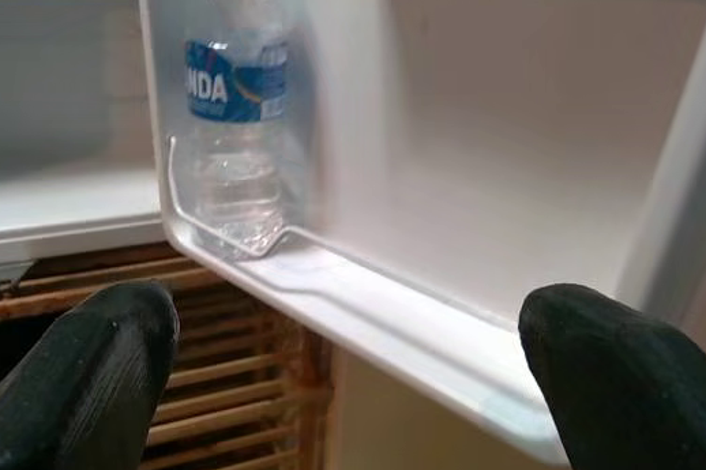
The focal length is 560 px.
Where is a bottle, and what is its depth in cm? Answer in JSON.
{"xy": [236, 34], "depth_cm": 30.9}
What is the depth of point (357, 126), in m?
0.348
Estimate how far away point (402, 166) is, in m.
0.341
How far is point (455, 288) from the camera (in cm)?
32.8
